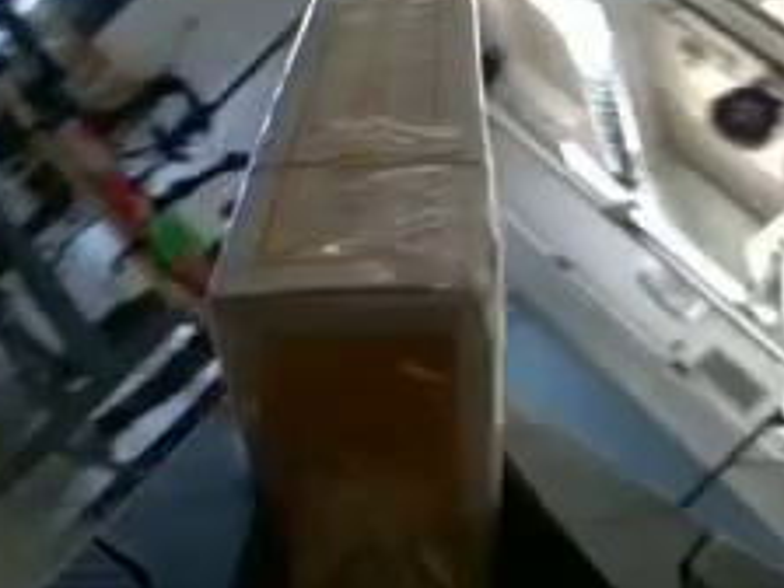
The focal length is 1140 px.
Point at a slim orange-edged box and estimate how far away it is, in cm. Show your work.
Pixel: (358, 274)
Opposite edges: (243, 425), (498, 425)
Size in the image = 498 - 243 = 255 px
True size ≈ 1.8 cm
Depth = focal length × true size / size in the image = 1140 × 1.8 / 255 = 8.0 cm
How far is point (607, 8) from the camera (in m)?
4.55
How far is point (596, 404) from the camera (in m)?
5.03
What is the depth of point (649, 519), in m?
0.08
